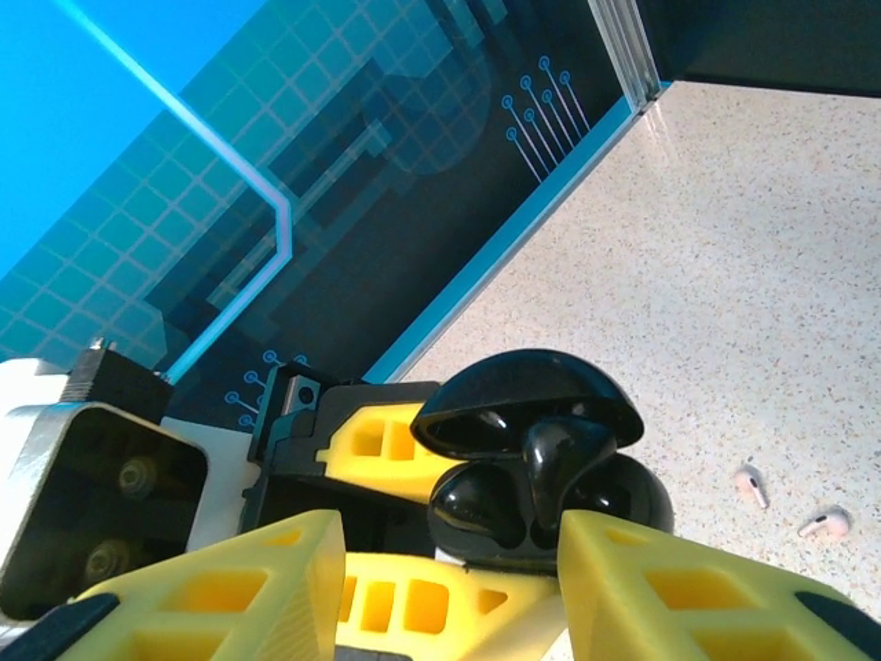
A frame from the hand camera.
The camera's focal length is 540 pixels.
Operator: Alignment to the black charging case near (508, 539), two components please: lateral and vertical. [inches] Digits only. Use signs: + is right and down.
Robot: [0.5, 0.5]
Operator: How far does the hand have to reach forward to get level with the black charging case near (508, 539) in inches? Digits only.
Robot: 0.5
